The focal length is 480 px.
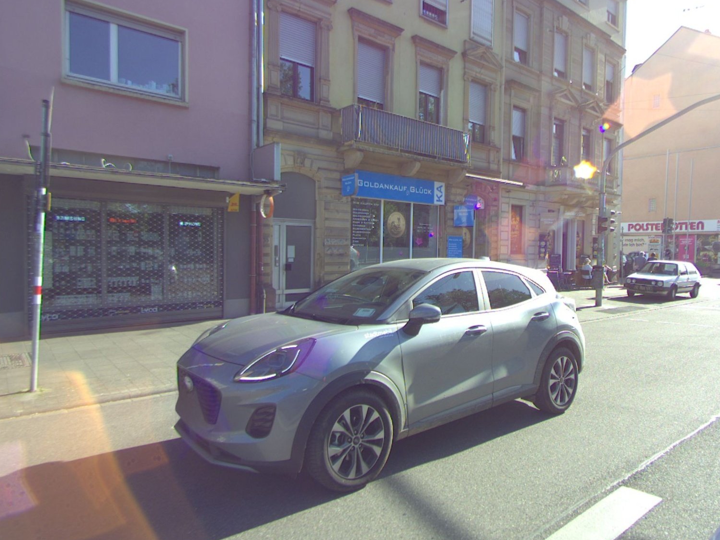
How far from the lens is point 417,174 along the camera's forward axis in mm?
14632

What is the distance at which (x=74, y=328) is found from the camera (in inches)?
364

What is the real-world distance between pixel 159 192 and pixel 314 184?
4.13 meters

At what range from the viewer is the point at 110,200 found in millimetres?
9648

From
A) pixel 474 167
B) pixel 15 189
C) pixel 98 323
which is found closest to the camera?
pixel 15 189

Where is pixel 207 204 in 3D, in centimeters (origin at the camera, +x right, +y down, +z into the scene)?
(-341, -141, 1073)

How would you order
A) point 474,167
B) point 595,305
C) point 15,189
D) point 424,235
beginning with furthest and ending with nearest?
1. point 424,235
2. point 474,167
3. point 595,305
4. point 15,189

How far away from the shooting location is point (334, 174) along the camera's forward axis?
41.8 feet

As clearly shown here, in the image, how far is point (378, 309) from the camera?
12.4ft

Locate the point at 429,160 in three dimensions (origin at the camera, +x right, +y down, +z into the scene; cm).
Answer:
(212, -320, 1428)

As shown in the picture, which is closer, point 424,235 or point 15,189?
point 15,189

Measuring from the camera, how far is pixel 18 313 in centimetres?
877

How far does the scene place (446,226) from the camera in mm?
15579

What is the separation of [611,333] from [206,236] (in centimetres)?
888

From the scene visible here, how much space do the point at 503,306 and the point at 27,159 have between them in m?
7.50

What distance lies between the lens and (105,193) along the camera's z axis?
9235 mm

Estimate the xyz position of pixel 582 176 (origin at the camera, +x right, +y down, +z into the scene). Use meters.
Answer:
(9.01, -3.63, 18.78)

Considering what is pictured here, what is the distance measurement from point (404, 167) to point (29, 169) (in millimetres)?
9215

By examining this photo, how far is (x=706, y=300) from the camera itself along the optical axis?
663 inches

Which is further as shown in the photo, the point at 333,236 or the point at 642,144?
the point at 642,144

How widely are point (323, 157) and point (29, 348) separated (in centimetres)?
759

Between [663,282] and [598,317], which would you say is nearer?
[598,317]

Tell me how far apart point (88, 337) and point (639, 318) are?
12.5 meters
